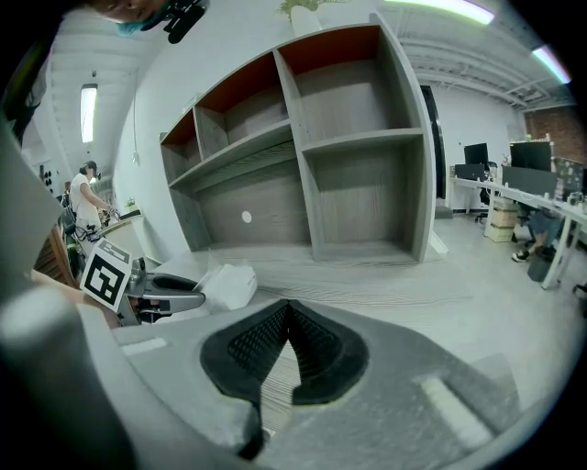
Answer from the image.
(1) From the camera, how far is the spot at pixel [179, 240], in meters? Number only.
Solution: 0.902
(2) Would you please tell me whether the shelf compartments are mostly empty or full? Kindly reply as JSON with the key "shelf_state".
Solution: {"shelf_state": "mostly empty"}
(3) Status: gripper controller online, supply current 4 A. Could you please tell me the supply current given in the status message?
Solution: The supply current is 4 A.
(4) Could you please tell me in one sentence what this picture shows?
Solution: A wide-angle view from a gripper shows a mostly empty grey wooden shelf unit on a light surface, with an office-like room around it.
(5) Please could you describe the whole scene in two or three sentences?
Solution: A gripper with black ridged fingers points towards a grey wood-look shelf unit with reddish panels at the top of its compartments. To the left there is another gripper with a black-and-white square marker next to a crumpled white item, and a person in a white top stands in the background. On the right, desks with monitors sit in a bright room with ceiling lights.
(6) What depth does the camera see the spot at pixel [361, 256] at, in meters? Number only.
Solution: 0.334
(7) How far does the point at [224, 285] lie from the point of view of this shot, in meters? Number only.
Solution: 0.236
